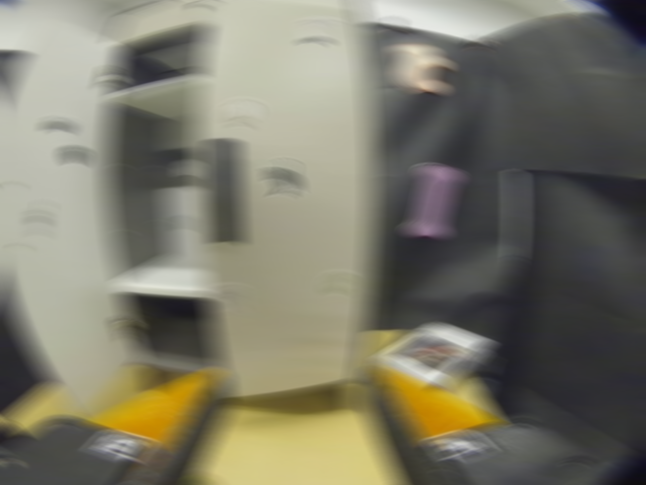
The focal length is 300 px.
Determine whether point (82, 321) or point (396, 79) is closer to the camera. point (82, 321)
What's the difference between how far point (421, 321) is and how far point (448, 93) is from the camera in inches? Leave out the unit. 7.8
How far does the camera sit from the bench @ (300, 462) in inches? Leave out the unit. 15.5
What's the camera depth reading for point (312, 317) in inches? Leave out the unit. 18.5
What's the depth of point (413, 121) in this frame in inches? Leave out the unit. 36.2
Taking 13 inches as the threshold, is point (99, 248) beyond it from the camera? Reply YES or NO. YES
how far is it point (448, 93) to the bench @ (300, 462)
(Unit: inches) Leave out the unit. 52.2
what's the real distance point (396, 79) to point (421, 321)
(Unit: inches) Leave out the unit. 41.7
